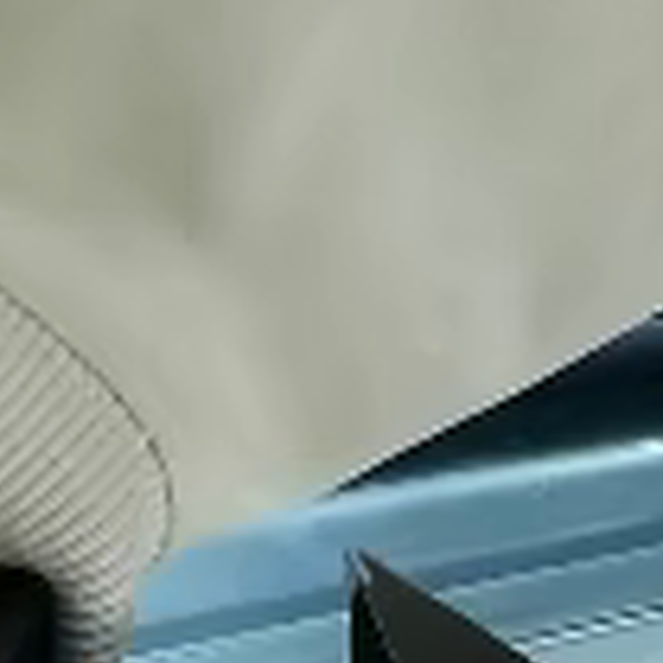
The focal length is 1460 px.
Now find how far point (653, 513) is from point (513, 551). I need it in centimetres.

2.8 centimeters

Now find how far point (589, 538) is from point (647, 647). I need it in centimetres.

3.4 centimeters

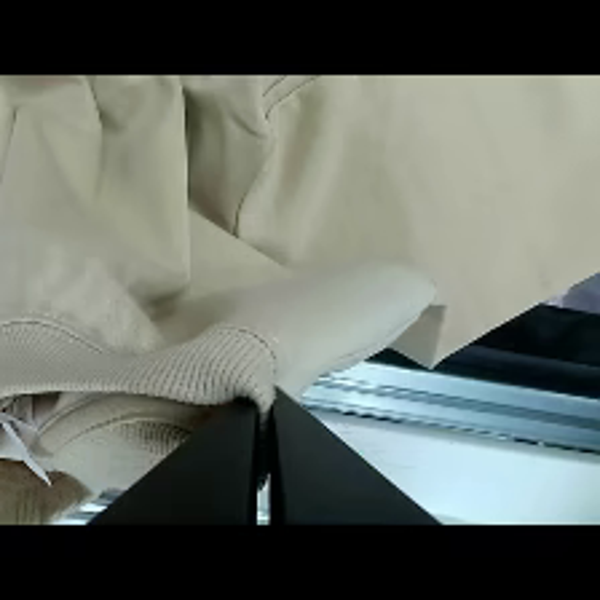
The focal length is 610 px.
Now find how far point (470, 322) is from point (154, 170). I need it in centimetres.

21.7 centimeters

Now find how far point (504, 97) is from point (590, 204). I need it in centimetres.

8.9 centimeters

